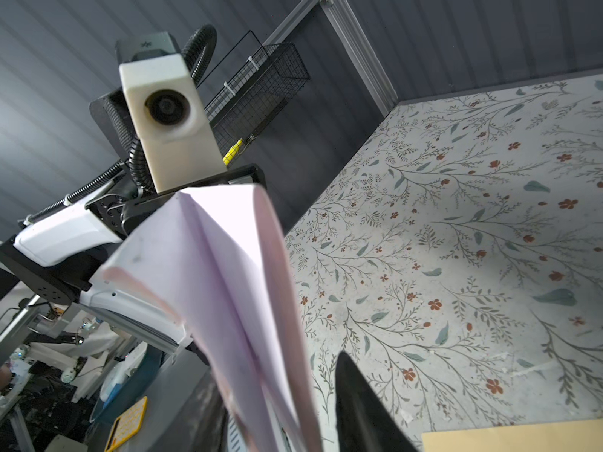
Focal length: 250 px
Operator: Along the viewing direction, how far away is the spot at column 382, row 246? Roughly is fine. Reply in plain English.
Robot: About 50 centimeters from the camera.
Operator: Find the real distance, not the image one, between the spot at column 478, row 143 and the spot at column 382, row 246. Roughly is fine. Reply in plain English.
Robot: Estimated: 26 centimeters.
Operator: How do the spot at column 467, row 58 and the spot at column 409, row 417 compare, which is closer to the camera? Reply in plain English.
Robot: The spot at column 409, row 417.
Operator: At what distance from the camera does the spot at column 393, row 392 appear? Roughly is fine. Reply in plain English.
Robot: It's 34 centimeters away.
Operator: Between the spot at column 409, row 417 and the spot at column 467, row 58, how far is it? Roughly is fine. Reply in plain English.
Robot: Close to 68 centimeters.
